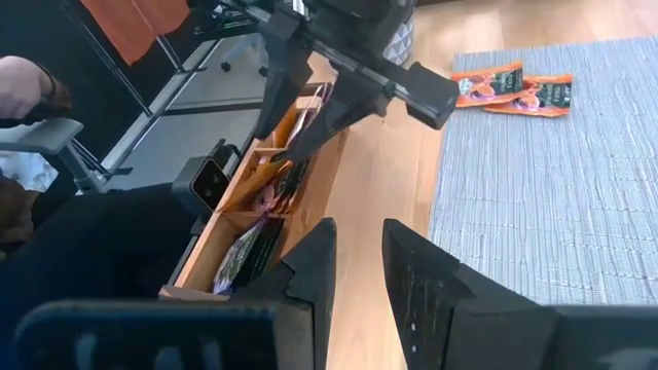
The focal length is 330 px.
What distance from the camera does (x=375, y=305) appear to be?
0.781ft

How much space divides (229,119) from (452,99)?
6.742 feet

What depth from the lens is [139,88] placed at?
2.409m

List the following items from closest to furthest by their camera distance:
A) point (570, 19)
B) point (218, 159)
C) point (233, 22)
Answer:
1. point (218, 159)
2. point (570, 19)
3. point (233, 22)

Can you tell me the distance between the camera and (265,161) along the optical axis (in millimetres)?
327

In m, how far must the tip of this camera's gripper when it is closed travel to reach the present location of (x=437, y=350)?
0.047

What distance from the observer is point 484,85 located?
37.2 centimetres

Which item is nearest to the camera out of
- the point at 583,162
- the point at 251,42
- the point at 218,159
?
the point at 583,162

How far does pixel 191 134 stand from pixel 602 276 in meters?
2.195

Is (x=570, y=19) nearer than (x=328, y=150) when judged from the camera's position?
No

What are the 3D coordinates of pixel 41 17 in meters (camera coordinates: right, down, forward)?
(-1.559, -0.909, 1.798)

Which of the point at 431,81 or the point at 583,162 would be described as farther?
the point at 583,162

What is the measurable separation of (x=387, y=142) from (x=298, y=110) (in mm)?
101

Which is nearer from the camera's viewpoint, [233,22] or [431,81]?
[431,81]

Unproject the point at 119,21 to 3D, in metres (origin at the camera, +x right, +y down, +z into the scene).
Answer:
(-1.398, -1.098, 2.209)

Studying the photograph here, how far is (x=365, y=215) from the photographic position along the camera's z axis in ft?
1.009

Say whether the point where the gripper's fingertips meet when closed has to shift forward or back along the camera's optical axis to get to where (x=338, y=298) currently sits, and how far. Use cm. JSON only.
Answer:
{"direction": "forward", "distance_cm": 14.0}

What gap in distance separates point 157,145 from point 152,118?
39.8 cm

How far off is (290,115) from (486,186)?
0.672 feet

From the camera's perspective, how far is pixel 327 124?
234 millimetres

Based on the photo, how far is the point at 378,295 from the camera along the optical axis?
0.244 metres

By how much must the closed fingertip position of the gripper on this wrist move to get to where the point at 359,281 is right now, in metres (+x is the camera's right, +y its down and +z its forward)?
(0.013, 0.055, 0.149)

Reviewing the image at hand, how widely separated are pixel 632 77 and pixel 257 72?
2.360m

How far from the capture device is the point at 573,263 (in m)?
0.232

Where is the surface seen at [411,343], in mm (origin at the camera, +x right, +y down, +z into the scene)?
(20, 38, 81)

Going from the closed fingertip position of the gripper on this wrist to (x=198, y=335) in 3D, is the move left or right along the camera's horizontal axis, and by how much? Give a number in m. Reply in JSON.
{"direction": "left", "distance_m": 0.025}

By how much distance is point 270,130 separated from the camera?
0.862ft
